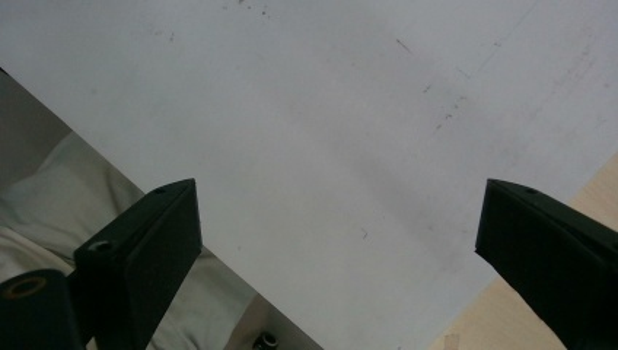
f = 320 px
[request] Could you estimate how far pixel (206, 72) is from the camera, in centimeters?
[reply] Close to 26.9 cm.
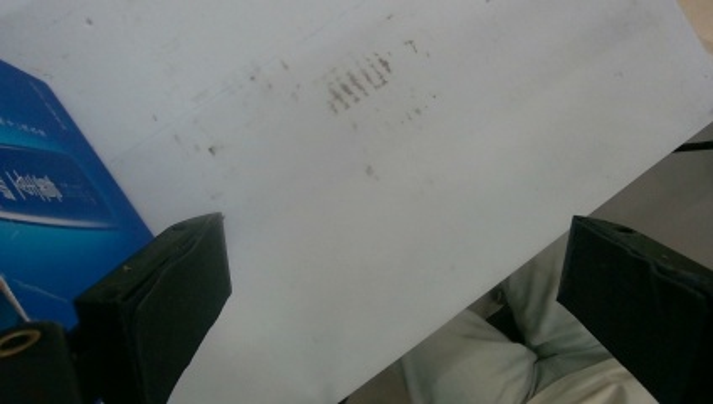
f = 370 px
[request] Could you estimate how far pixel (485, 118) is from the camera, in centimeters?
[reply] Close to 35.9 cm.
